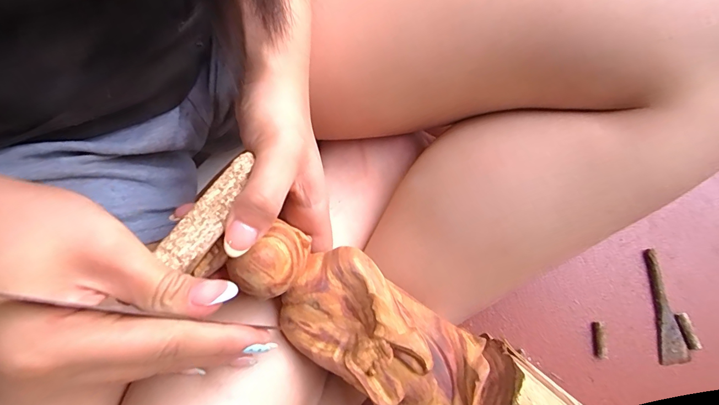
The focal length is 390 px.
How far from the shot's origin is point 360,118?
0.904 ft

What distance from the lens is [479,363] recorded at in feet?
0.728

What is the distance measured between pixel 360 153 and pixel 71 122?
18.8cm

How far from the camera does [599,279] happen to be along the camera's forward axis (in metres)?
0.365

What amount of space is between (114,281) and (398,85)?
7.47 inches

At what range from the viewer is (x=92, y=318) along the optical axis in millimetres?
139

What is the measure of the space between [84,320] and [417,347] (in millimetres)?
155

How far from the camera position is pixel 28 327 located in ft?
0.418

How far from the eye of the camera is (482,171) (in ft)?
0.791

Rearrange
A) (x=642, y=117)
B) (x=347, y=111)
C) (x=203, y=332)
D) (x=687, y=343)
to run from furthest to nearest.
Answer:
(x=687, y=343) > (x=347, y=111) > (x=642, y=117) > (x=203, y=332)

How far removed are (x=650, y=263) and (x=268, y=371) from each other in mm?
356

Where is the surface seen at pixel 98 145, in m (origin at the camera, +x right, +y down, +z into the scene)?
(-0.165, -0.036, 0.247)

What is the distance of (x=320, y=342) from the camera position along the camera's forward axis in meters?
0.222

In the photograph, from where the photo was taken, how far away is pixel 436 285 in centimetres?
26.4

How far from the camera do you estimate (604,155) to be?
218 millimetres

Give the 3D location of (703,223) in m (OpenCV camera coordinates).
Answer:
(0.334, 0.021, 0.379)

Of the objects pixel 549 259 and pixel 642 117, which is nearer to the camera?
pixel 642 117

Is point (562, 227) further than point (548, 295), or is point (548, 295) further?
point (548, 295)

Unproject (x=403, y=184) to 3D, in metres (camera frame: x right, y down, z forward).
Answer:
(0.032, -0.013, 0.282)

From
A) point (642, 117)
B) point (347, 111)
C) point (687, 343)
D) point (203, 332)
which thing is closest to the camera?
point (203, 332)

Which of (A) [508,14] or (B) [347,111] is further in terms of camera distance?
(B) [347,111]

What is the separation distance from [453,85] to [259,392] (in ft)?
0.694

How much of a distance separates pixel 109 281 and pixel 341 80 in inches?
6.99
